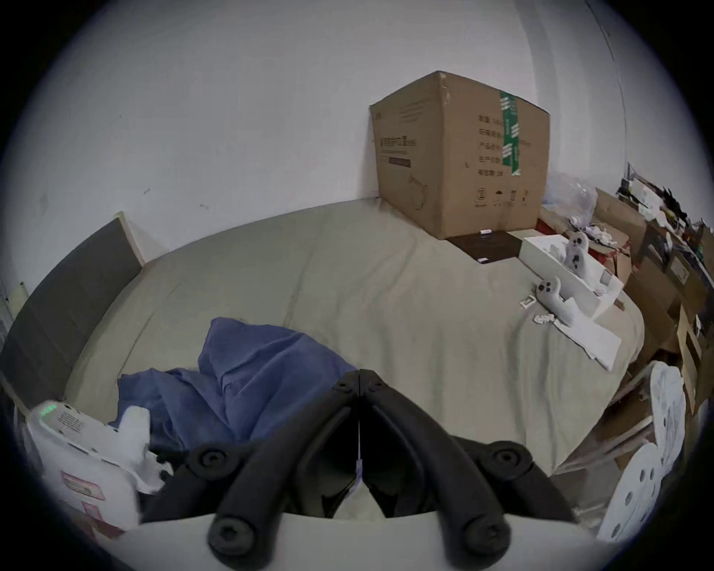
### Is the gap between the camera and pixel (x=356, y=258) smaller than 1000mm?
yes

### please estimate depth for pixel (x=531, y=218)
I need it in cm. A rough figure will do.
~62cm

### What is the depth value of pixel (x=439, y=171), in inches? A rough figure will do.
~20in

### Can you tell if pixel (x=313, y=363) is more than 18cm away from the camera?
yes

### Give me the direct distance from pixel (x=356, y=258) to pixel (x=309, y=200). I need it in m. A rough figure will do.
~0.64m

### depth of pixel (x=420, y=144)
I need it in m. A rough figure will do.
~0.54m

